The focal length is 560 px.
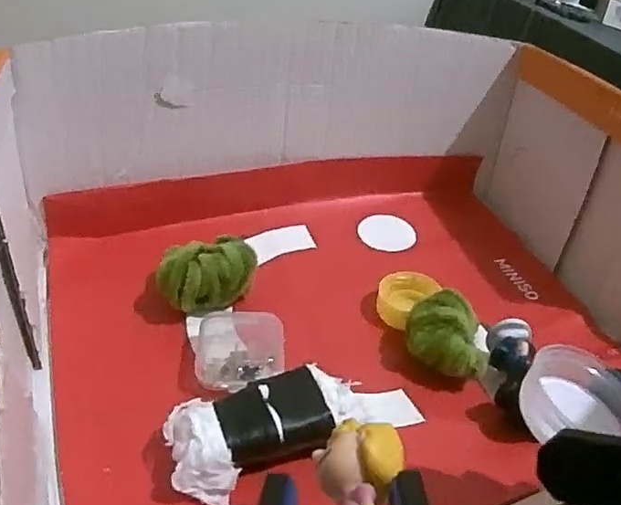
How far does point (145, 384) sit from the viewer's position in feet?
0.68

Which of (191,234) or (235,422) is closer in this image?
(235,422)

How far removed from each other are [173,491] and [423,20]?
1.39m

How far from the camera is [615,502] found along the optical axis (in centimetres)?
10.4

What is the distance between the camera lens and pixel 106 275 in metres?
0.26

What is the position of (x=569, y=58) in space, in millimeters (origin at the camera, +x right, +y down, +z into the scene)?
(474, -382, 933)

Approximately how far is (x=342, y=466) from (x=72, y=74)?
211 millimetres

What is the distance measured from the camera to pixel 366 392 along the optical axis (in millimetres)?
216

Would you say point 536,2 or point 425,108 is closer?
point 425,108

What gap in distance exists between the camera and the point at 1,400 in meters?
0.14

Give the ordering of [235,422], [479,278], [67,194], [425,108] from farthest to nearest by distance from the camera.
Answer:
[425,108], [479,278], [67,194], [235,422]

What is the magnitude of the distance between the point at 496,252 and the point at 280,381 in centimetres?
17.0

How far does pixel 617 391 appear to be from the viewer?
0.15 m

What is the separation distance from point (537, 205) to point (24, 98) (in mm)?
279

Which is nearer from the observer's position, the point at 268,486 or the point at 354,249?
the point at 268,486

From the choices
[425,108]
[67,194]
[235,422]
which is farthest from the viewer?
[425,108]

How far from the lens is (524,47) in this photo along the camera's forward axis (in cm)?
30.1

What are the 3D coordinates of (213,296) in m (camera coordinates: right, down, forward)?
(-0.041, 0.018, 0.234)

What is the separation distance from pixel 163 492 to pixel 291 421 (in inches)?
1.97

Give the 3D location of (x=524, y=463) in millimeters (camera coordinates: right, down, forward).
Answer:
(81, 78, 189)

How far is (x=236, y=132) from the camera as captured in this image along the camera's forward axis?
0.935 ft

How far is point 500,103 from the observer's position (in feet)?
1.06

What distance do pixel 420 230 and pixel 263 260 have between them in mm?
94
